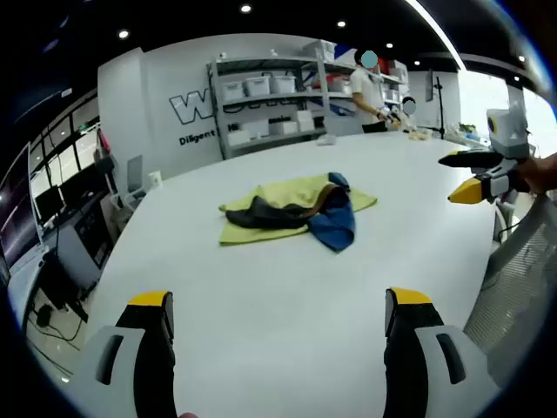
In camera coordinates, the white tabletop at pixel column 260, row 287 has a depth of 9.1 in.
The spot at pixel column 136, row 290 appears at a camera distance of 8.9 in.
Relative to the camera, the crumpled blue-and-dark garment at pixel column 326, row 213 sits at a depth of 13.8 in.
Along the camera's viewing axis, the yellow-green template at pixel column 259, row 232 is 13.4 in out.
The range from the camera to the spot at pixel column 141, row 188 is 59.7 in.
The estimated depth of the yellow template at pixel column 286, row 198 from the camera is 15.4 in.
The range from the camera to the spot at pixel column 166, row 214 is 19.0 in.
